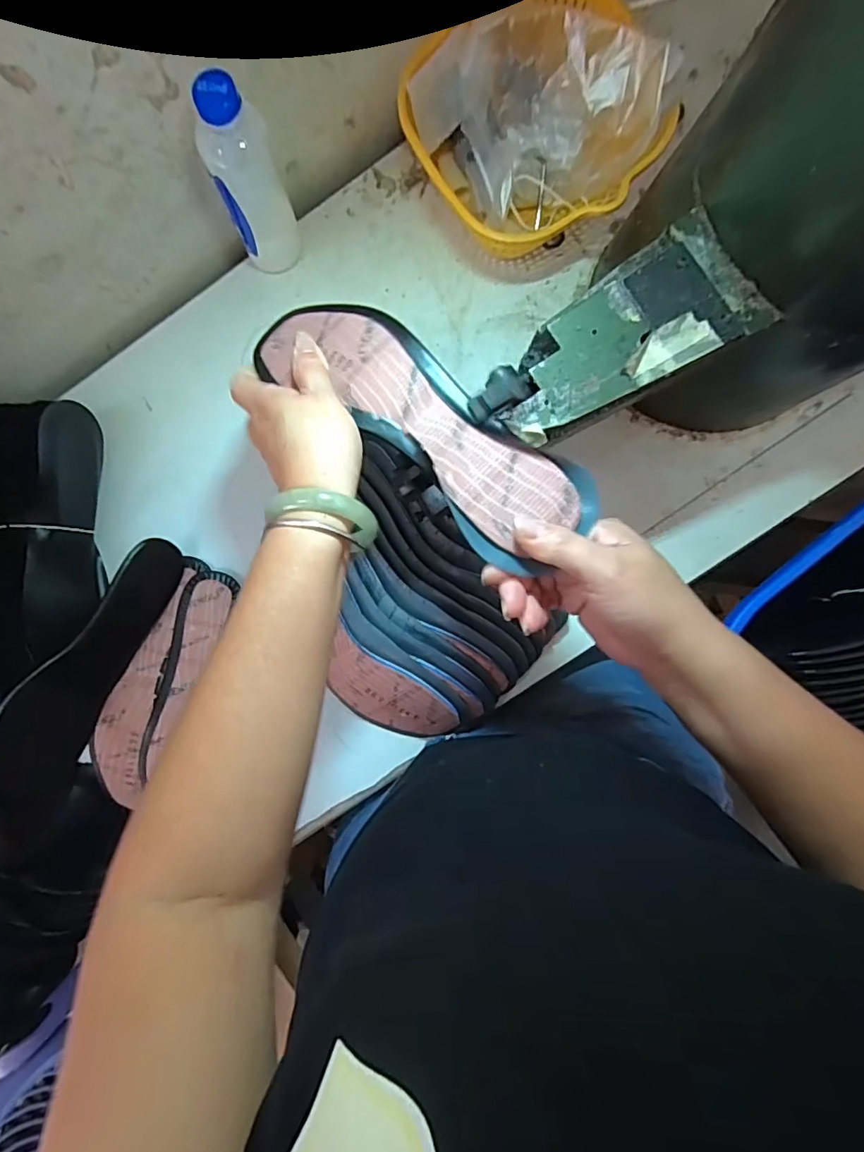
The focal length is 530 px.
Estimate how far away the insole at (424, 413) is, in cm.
34.7
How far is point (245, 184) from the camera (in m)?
0.428
